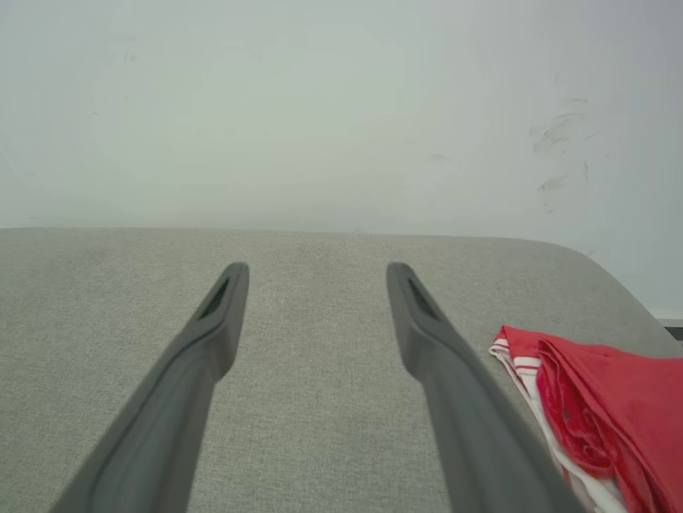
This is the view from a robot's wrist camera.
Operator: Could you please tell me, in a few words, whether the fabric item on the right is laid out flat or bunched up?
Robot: Loosely folded and bunched up
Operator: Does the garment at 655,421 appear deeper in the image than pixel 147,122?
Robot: no
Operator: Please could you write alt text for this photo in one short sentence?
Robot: Two gray gripper fingers reach over a gray fabric-like surface with a red and white cloth item at the right.
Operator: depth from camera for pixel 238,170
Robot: 67.1 cm or so.
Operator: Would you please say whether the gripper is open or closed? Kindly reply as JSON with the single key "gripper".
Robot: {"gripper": "open"}
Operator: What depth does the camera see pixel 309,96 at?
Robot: Roughly 59.7 cm.
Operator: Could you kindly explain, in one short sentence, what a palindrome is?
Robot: A palindrome is a word or phrase that reads the same forwards and backwards, such as "level".
